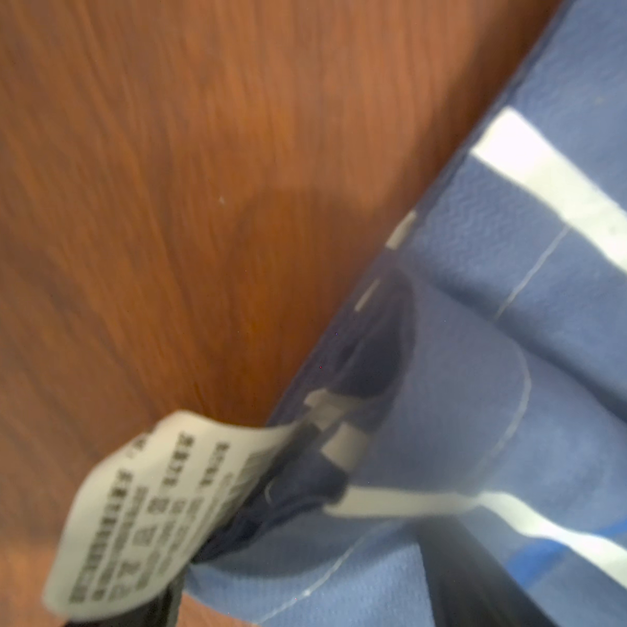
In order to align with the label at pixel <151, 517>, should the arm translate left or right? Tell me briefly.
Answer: Compared with the jaws, the label at pixel <151, 517> is off to the left.
